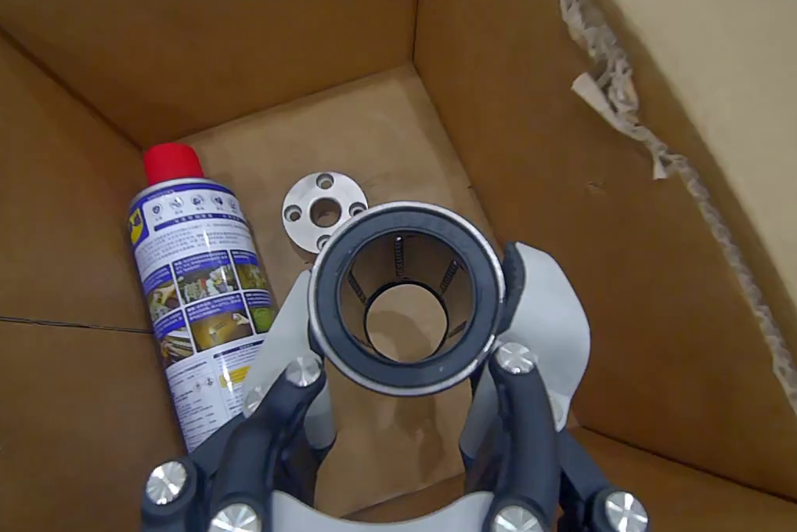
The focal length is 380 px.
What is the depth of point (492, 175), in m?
0.230
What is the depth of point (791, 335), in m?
0.093
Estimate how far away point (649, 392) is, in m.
0.151
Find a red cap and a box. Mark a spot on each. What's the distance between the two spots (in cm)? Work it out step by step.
Red cap: pixel (174, 160), depth ~ 21.2 cm
Box: pixel (414, 36), depth ~ 25.4 cm
Gap in the image plane ~ 17.2 cm
Depth gap = 25.4 - 21.2 = 4.2 cm
Distance = sqrt(gap in the image plane**2 + depth gap**2) = sqrt(17.2**2 + 4.2**2) = 17.7 cm
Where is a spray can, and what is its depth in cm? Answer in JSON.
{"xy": [212, 312], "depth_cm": 18.4}
